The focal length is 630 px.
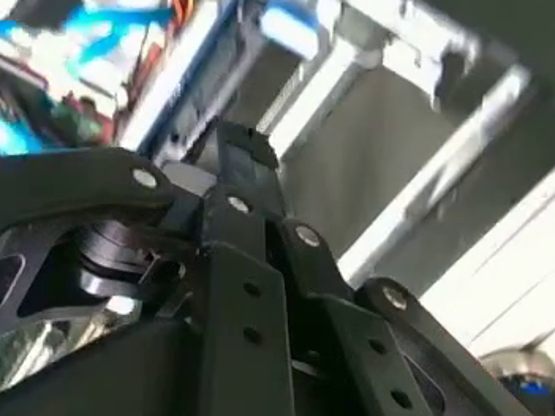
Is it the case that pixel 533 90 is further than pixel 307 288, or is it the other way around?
pixel 533 90

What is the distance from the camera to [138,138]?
0.200 meters

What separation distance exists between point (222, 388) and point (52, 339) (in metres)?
0.287

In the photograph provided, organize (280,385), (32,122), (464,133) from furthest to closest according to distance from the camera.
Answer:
1. (32,122)
2. (464,133)
3. (280,385)

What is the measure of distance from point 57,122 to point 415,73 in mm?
172

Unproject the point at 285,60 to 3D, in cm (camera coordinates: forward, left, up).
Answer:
(18.5, -0.2, 4.3)

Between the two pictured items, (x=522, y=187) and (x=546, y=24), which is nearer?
(x=546, y=24)

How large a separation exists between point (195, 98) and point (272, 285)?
0.108 meters

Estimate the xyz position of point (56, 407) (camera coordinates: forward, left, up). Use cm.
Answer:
(6.6, 2.4, -2.2)

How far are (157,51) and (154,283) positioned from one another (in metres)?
0.161

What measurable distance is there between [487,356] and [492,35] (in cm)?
35.4

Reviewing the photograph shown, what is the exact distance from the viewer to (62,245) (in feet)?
0.338

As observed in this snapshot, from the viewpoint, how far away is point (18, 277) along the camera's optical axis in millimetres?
92

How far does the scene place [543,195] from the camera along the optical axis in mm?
403

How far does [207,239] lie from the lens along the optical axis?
0.103m

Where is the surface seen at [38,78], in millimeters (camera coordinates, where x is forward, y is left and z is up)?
(275, 109, 60)

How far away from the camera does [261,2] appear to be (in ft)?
0.573

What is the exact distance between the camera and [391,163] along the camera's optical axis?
0.248m

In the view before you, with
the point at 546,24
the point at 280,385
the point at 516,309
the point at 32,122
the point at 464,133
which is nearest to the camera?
the point at 280,385

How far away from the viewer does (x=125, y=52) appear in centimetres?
26.7

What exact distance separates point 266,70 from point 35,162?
102mm

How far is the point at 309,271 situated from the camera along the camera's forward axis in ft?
0.385

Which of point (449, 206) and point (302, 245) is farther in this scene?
point (449, 206)
